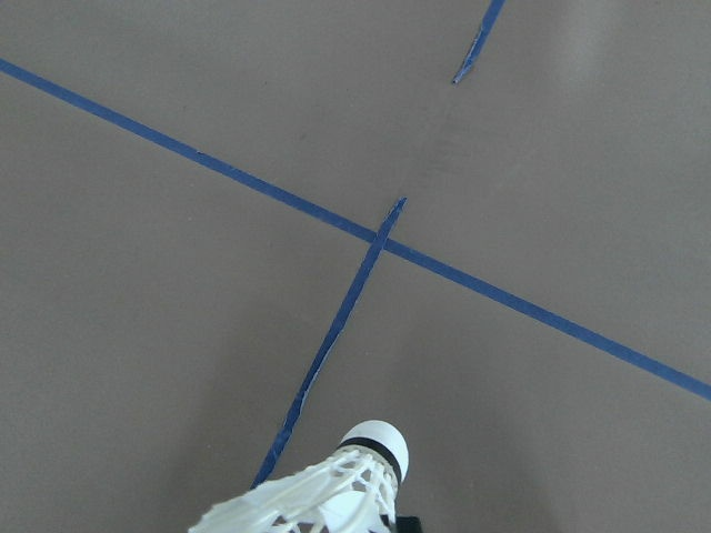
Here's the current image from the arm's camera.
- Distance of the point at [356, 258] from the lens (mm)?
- around 408 millimeters
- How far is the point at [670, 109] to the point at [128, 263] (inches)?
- around 17.7 inches
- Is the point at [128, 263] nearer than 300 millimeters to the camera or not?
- no
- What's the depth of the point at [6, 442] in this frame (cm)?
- around 39.8 centimeters
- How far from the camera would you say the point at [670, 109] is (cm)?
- around 41.7 centimeters
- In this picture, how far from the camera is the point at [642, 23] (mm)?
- around 429 millimeters
